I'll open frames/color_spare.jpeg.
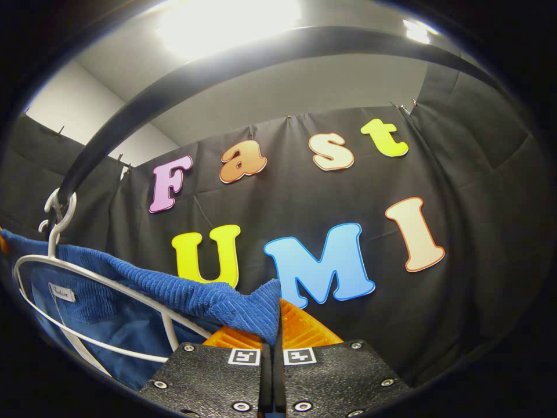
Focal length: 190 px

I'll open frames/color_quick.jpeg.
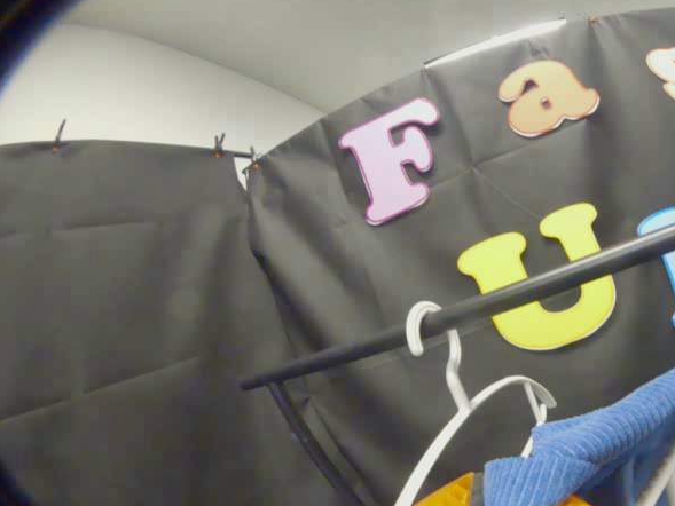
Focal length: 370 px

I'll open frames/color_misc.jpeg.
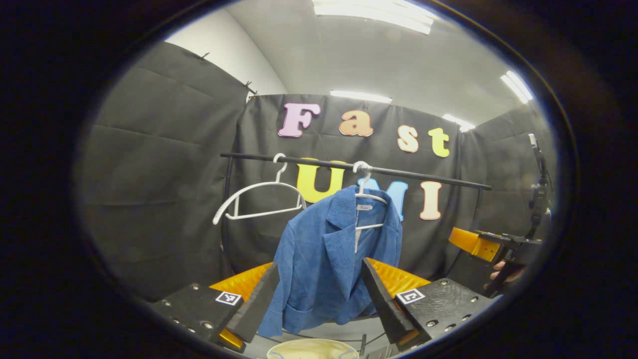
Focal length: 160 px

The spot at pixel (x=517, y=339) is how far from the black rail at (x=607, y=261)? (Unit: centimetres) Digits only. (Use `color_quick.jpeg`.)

60.7

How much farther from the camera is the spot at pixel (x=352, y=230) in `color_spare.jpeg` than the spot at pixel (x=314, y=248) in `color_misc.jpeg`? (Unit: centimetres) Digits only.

23.6

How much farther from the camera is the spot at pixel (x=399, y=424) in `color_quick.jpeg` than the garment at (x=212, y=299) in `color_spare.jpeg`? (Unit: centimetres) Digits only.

73.8

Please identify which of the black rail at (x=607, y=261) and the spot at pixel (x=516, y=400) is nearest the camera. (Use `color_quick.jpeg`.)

black rail at (x=607, y=261)

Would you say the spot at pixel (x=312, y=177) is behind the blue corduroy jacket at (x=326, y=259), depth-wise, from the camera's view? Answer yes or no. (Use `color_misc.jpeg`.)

Yes.

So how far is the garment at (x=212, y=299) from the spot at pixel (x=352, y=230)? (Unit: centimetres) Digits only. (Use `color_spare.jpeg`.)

55.7

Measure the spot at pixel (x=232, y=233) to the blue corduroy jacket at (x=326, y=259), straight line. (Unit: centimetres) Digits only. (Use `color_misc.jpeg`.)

96.0

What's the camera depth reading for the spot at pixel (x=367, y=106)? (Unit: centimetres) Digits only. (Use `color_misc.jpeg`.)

111.2

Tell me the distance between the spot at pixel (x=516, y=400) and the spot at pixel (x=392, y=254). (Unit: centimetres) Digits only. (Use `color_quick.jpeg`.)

50.3

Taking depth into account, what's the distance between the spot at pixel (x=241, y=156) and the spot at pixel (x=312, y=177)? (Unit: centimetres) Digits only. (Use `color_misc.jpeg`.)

59.8

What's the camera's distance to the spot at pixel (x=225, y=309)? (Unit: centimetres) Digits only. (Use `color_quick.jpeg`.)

96.8

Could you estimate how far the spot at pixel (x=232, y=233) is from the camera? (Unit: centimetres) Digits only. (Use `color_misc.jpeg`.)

101.0

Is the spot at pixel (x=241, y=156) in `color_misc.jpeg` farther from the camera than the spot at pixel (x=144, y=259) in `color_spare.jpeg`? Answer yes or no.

No.

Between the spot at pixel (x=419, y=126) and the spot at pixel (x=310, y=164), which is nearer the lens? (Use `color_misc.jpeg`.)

spot at pixel (x=310, y=164)

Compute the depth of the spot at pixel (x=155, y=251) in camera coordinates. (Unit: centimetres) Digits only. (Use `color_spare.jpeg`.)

70.0

